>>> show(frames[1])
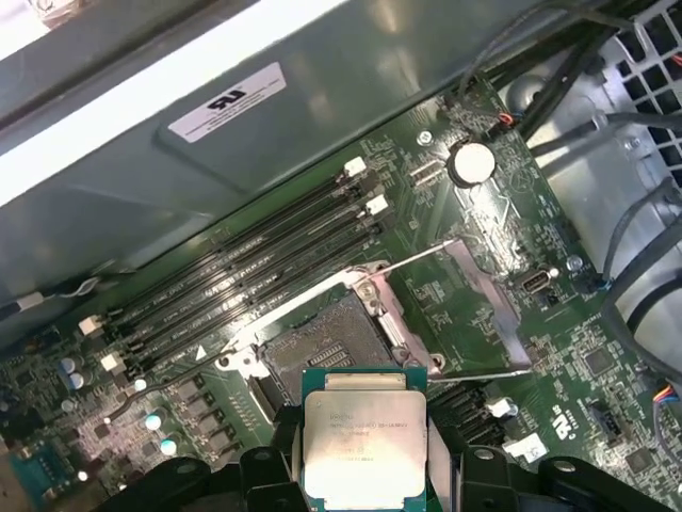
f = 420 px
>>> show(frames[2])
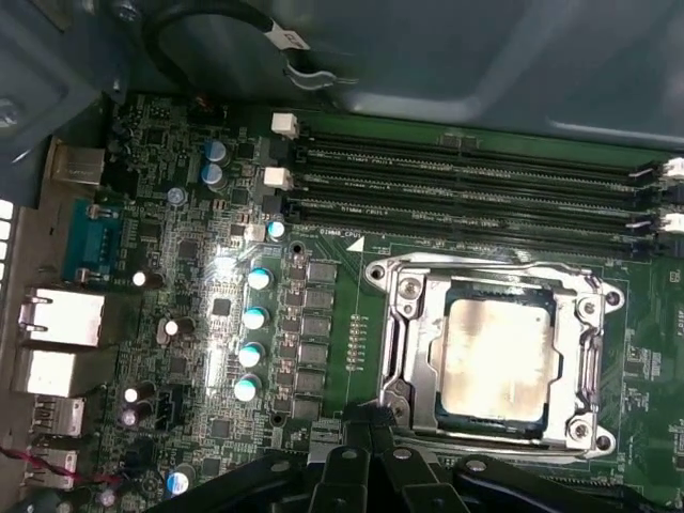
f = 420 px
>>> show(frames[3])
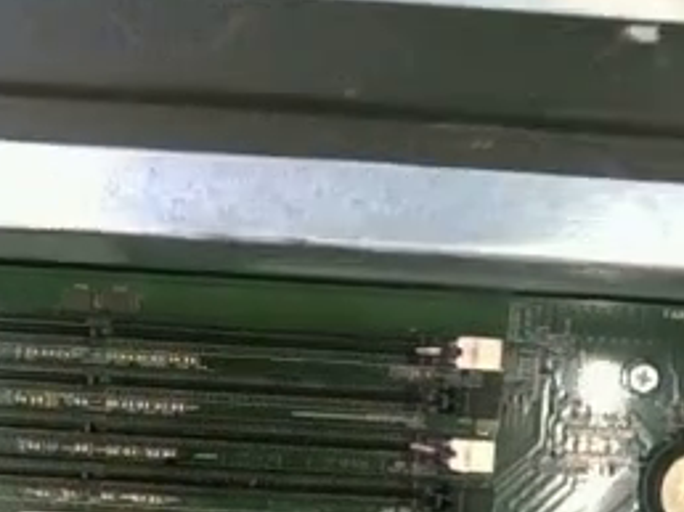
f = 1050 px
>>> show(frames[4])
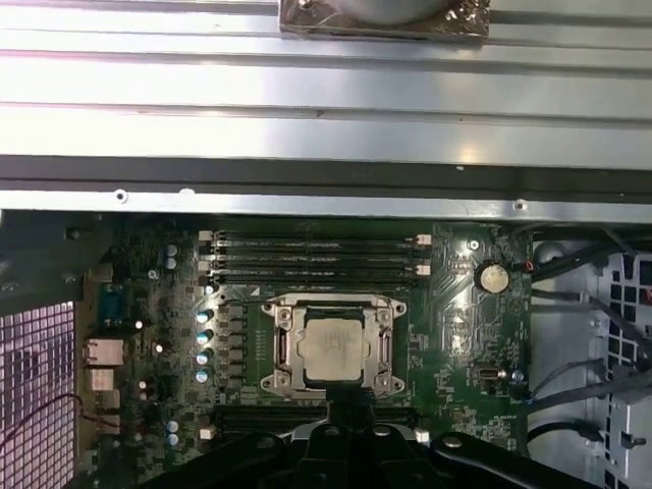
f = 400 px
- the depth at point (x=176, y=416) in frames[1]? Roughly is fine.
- About 220 mm.
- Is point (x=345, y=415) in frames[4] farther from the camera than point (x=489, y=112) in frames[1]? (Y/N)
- N.
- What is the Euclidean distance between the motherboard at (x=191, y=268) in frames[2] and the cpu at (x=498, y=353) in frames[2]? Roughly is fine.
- About 123 mm.
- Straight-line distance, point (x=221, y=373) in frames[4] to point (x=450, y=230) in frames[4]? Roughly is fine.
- About 195 mm.
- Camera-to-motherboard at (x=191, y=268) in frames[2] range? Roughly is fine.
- About 167 mm.
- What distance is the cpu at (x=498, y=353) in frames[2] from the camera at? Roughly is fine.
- About 159 mm.
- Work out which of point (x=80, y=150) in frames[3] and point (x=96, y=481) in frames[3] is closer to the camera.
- Point (x=80, y=150) in frames[3].
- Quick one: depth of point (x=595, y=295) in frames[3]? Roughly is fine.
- About 237 mm.
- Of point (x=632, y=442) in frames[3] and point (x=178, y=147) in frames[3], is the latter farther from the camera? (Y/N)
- N.
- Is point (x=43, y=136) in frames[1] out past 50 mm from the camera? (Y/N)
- Y.
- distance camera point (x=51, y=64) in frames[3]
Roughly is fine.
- About 78 mm.
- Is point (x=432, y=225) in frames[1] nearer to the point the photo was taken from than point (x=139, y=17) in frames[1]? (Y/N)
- N.
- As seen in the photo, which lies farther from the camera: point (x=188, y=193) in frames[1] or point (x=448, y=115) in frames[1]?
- Point (x=448, y=115) in frames[1].
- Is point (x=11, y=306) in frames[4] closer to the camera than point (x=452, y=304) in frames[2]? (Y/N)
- N.
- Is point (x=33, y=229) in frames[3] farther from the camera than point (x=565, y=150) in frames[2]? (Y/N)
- N.
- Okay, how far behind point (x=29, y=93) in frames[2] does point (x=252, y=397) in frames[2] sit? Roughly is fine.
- About 51 mm.
